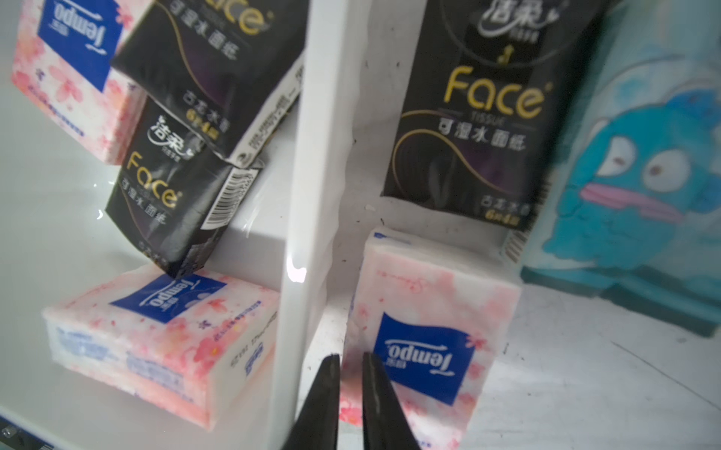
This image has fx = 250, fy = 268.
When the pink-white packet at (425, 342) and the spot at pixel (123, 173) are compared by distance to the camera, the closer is the pink-white packet at (425, 342).
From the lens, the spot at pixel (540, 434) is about 11.8 centimetres away.
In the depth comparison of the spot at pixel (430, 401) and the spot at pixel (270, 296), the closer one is the spot at pixel (430, 401).
